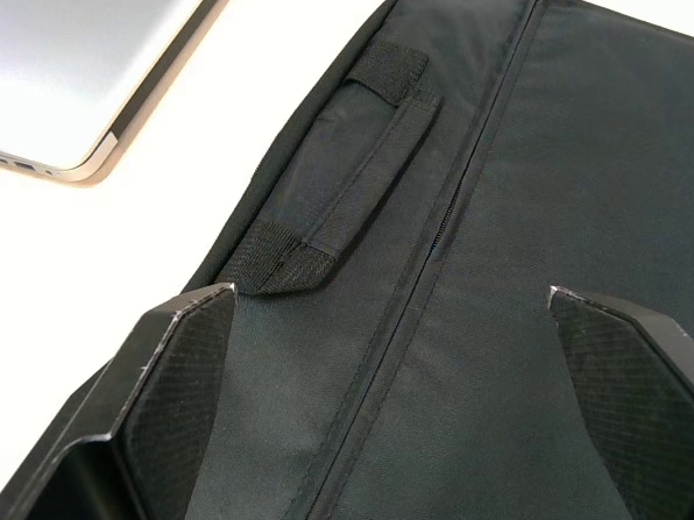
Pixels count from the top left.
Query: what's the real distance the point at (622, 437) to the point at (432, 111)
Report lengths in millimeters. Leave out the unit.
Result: 211
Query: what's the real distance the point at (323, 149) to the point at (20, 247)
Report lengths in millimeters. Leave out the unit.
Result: 155
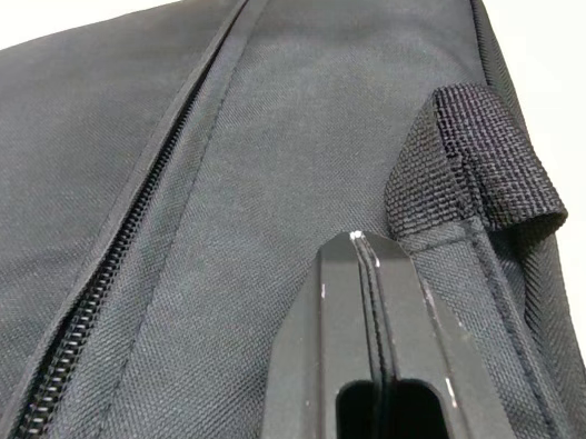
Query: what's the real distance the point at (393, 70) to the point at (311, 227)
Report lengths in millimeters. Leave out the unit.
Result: 66
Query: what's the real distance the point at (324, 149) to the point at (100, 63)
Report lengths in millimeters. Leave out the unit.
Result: 115
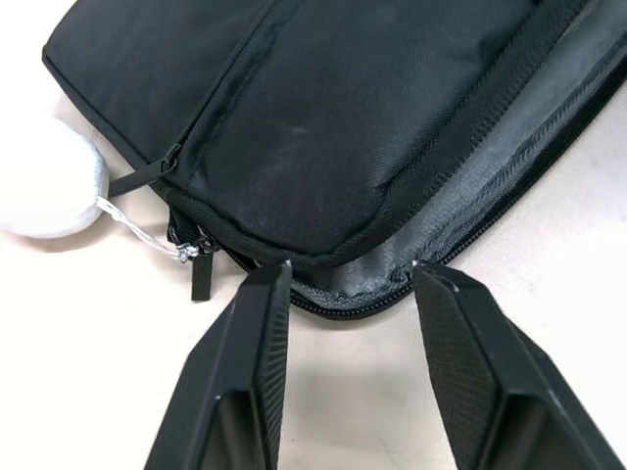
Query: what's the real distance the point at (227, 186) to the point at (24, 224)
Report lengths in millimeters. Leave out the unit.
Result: 109
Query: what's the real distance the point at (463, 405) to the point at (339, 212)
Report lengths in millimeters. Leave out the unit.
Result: 61
